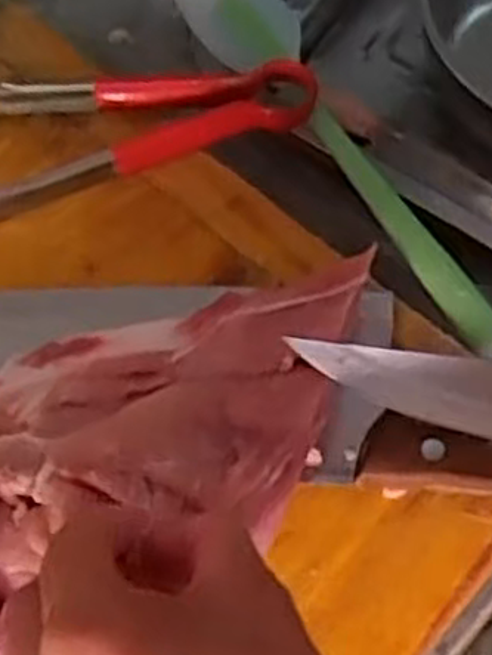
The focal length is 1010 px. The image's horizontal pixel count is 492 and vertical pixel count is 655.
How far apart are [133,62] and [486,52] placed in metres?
0.188

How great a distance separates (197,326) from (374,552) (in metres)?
0.123

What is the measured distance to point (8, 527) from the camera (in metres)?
0.379

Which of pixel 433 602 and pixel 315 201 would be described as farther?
pixel 315 201

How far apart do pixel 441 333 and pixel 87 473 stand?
17.6 centimetres

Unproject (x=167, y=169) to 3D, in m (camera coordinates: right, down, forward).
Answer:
(-0.038, -0.076, 0.489)

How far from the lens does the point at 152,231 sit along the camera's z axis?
48.5 cm

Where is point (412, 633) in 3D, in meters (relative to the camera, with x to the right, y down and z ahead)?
(0.070, 0.127, 0.418)

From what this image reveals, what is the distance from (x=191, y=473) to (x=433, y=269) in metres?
0.163

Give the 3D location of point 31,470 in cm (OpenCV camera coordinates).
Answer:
(-8.3, 5.6, 39.1)

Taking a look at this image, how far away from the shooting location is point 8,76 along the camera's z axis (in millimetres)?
509

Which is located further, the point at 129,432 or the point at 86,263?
the point at 86,263

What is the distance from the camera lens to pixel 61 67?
20.04 inches

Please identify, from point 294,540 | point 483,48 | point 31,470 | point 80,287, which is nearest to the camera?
point 31,470

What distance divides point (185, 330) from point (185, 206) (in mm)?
79

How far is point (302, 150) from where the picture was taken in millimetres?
517

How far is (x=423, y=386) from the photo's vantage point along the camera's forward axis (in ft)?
1.141

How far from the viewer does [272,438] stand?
1.273 feet

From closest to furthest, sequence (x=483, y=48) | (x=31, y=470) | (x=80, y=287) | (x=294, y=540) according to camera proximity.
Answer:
(x=31, y=470), (x=294, y=540), (x=80, y=287), (x=483, y=48)

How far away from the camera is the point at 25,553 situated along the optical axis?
0.369 m

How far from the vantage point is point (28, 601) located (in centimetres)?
30.5

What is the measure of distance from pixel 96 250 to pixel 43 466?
0.423 ft
